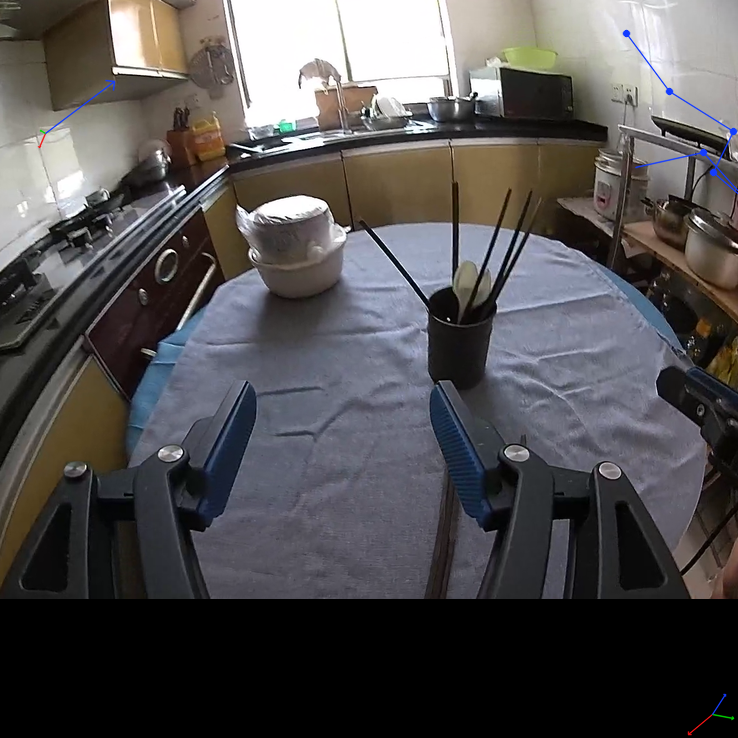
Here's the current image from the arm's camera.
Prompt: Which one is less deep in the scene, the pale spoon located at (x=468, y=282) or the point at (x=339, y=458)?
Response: The point at (x=339, y=458)

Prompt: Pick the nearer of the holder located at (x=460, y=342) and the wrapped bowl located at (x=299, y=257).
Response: The holder

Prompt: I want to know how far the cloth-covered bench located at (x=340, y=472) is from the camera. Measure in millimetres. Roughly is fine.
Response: 322 millimetres

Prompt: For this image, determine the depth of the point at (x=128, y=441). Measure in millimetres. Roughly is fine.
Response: 357 millimetres

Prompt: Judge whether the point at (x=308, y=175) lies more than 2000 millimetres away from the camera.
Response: No

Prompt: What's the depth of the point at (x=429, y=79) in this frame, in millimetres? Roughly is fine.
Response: 1580 millimetres

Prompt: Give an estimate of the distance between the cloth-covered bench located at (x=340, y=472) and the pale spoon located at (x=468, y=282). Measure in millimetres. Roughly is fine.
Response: 254 millimetres

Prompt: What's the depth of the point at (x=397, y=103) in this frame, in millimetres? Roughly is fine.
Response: 1324 millimetres

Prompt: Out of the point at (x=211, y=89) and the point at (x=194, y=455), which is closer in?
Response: The point at (x=194, y=455)

